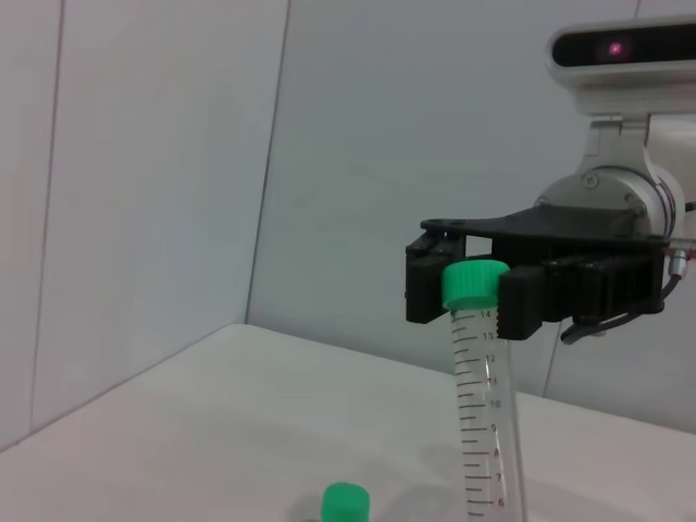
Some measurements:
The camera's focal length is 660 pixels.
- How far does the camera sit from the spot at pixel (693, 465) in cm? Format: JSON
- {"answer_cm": 67.1}
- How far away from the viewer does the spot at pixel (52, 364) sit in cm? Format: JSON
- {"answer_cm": 51.7}
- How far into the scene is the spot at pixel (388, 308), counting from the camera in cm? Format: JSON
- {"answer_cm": 82.5}
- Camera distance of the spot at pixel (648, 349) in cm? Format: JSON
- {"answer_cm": 76.1}
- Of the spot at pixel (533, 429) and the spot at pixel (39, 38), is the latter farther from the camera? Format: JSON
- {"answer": false}
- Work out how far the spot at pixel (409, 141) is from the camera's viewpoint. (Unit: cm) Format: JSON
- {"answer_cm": 78.7}
